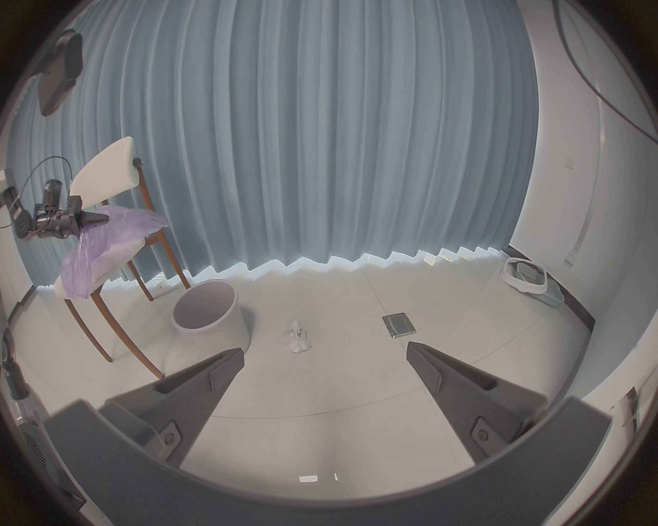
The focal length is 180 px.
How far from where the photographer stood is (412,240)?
1.048 metres

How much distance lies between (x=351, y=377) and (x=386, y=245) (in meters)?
0.765

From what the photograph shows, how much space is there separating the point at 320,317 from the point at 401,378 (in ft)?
1.313

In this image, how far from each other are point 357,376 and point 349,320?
9.65 inches

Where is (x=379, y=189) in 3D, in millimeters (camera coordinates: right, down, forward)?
(273, -396, 870)

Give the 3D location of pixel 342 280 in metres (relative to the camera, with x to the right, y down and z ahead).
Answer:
(0.078, 0.088, 0.949)

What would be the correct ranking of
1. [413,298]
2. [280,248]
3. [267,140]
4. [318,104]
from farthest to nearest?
[280,248] → [413,298] → [267,140] → [318,104]

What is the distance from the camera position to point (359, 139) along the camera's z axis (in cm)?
70.1

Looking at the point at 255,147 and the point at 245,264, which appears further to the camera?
the point at 245,264

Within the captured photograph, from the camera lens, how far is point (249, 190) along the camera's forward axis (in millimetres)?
783

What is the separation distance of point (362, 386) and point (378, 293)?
18.24 inches

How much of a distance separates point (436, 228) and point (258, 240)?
1.075m

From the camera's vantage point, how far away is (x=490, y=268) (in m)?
1.021

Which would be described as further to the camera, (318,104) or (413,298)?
(413,298)

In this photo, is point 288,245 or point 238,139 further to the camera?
point 288,245

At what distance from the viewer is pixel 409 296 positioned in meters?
0.835

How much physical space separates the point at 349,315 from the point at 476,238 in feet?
3.799

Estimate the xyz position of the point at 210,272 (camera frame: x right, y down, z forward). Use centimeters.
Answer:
(-72.5, 5.0, 97.2)

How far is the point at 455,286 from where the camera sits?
0.890 meters

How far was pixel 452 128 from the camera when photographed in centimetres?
67.4

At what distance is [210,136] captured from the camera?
62.1cm

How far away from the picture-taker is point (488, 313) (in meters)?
0.703

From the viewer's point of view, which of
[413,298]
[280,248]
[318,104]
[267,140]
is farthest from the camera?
[280,248]
